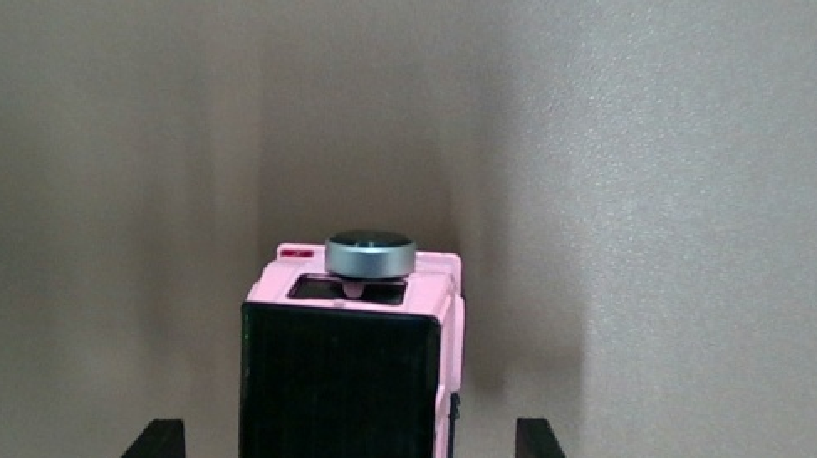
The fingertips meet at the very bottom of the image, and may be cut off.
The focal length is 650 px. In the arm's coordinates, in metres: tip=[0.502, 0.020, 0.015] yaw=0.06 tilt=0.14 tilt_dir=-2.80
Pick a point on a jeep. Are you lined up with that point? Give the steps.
Jeep: at (353, 438)
Where the gripper would land: (350, 439)
Offset right in the picture ≈ 0.007 m
Offset up in the picture ≈ 0.018 m
Picture right, in the arm's axes = (cos(yaw), sin(yaw)) = (cos(0.06), sin(0.06)) = (0.998, 0.060)
Picture up, in the arm's axes = (-sin(yaw), cos(yaw)) = (-0.060, 0.998)
Move = offset right · picture right + offset up · picture up = 0.007 · (0.998, 0.060) + 0.018 · (-0.060, 0.998) = (0.006, 0.018) m
Target = tip + move = (0.502, 0.020) + (0.006, 0.018) = (0.508, 0.038) m
Length of the move = √(0.006² + 0.018²) = 0.019 m
Lined up (within 0.02 m)? 0.019 < 0.02, so yes
